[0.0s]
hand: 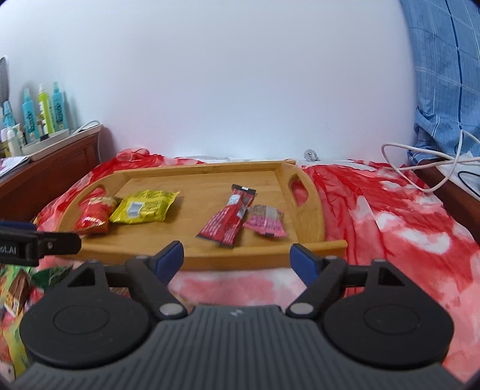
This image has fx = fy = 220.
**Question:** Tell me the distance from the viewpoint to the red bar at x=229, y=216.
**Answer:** 0.254 metres

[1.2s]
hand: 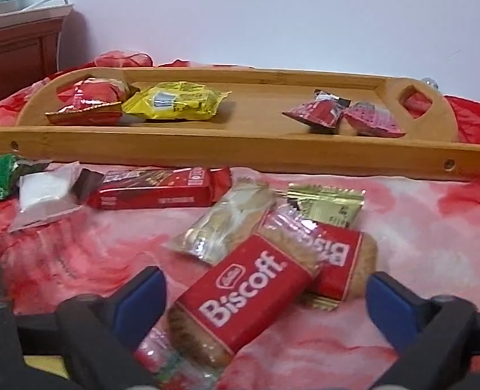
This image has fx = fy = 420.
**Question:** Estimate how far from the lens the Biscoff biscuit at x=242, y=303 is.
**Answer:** 0.163 metres

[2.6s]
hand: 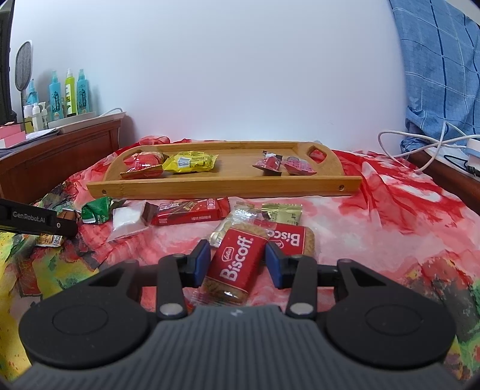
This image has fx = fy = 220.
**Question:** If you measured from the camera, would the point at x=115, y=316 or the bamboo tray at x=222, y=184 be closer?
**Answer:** the point at x=115, y=316

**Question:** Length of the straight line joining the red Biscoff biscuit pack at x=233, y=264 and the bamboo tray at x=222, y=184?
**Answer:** 0.146 metres

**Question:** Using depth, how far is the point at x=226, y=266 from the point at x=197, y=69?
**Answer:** 0.663 metres

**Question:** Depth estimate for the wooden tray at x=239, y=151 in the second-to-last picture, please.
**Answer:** 0.278 metres

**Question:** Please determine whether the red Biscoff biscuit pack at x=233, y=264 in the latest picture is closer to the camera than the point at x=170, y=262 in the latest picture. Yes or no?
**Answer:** no

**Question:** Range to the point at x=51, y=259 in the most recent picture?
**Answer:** 0.161 metres

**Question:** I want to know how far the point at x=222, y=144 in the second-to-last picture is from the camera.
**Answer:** 0.278 metres

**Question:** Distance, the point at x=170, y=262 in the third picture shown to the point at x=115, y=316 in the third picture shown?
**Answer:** 0.040 metres

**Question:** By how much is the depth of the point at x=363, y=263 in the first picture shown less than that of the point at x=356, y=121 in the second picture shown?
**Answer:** 0.096 metres

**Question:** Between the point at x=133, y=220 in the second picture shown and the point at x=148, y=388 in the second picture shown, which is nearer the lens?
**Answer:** the point at x=148, y=388 in the second picture shown

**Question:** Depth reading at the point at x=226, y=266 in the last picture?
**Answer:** 0.130 metres

